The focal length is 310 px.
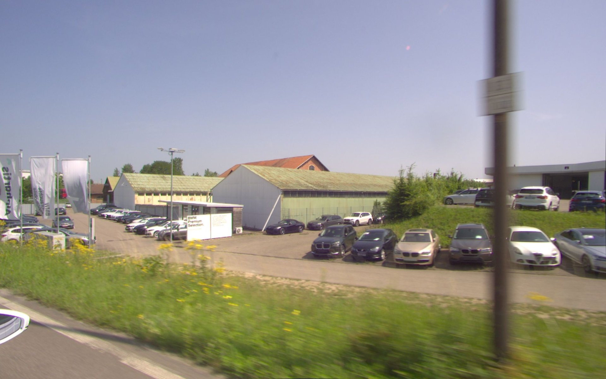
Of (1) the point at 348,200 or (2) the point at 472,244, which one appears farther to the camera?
(1) the point at 348,200

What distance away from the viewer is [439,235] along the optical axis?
19.6 metres

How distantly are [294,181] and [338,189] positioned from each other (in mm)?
5961

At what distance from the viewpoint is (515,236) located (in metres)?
2.08

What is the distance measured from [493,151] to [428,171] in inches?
1224

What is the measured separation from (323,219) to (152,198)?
41.6m

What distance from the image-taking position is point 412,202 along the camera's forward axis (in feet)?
77.1

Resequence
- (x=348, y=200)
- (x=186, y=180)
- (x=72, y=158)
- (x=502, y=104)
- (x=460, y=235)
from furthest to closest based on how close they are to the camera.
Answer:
(x=186, y=180) → (x=348, y=200) → (x=72, y=158) → (x=460, y=235) → (x=502, y=104)

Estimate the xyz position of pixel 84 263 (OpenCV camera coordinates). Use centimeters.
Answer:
(-489, 147, 693)

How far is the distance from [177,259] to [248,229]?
1859 cm

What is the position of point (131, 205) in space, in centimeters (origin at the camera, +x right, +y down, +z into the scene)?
(-3406, 188, 6132)

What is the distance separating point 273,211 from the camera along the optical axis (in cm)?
3505

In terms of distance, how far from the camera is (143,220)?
34.8m

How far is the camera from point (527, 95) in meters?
2.01

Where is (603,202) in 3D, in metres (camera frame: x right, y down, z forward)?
(18.03, 0.42, 18.59)

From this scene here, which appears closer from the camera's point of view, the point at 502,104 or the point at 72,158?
the point at 502,104

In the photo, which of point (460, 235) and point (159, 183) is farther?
point (159, 183)

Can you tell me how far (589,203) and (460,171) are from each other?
1792 centimetres

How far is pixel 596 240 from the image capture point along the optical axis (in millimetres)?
14469

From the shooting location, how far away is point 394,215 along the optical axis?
83.8 feet

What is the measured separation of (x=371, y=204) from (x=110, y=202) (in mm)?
61507

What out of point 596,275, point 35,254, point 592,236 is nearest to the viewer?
point 35,254

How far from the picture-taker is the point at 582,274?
40.0 ft
